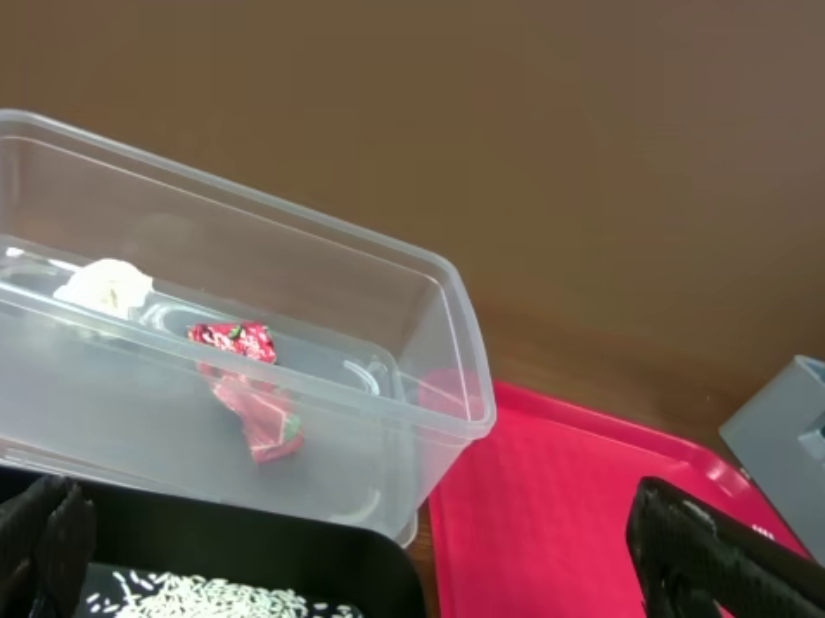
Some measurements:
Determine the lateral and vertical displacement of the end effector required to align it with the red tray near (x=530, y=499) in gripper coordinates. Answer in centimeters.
11.3 to the right / 20.6 down
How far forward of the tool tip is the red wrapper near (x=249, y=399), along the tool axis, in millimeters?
126
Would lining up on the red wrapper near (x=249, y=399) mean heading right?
nope
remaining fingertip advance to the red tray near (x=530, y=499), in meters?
0.208
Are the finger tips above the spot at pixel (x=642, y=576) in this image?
yep
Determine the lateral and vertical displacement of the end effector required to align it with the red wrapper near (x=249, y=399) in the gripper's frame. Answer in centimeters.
4.7 to the left / 6.7 down
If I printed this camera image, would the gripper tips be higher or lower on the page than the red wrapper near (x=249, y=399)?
lower
